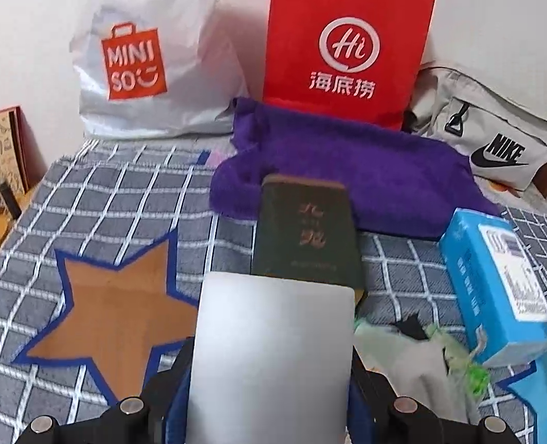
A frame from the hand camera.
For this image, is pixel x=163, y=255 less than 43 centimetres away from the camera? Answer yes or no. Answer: yes
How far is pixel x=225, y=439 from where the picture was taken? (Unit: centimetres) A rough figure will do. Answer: Its depth is about 8 centimetres.
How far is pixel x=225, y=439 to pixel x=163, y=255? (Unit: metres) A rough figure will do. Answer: ~0.22 metres
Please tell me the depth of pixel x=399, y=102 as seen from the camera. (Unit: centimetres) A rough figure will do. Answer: I'd say 44 centimetres.
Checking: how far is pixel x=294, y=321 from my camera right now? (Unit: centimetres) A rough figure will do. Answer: Maybe 9 centimetres.
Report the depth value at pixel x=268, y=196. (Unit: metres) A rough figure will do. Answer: Estimated at 0.26 metres.
